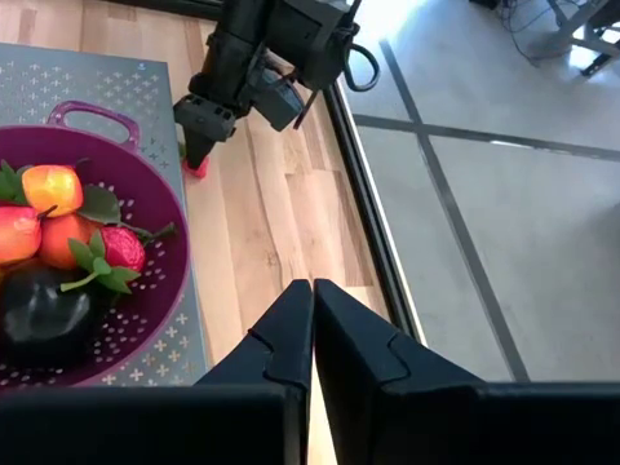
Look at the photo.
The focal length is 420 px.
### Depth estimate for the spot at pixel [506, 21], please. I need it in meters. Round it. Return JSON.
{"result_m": 3.4}

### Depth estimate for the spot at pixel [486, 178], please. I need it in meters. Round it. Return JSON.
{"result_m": 2.3}

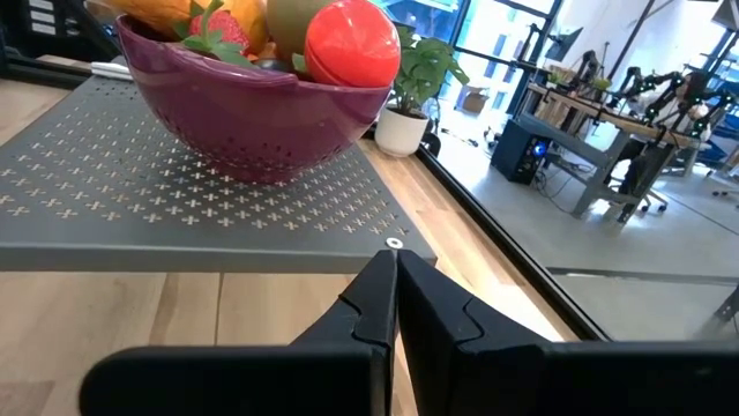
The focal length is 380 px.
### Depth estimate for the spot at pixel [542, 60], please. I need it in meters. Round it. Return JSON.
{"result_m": 4.3}

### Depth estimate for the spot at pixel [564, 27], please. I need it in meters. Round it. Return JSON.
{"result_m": 4.1}

